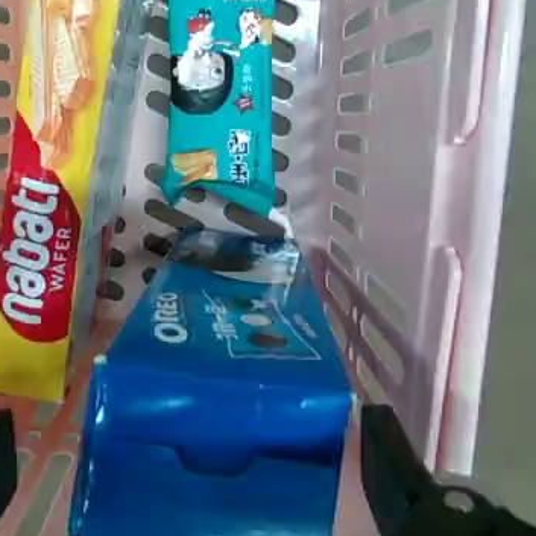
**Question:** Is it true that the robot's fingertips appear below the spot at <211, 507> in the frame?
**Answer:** no

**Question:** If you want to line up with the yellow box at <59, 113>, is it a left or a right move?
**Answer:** left

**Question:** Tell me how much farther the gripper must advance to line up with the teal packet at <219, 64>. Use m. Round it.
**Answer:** 0.11 meters

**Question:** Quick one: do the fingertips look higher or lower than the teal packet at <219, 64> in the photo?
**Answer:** lower

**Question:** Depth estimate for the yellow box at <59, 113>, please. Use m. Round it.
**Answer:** 0.20 meters

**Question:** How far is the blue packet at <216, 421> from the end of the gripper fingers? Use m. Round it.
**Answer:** 0.02 meters

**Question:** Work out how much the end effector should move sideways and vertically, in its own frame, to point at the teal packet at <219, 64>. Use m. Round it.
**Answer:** right by 0.01 meters, up by 0.10 meters

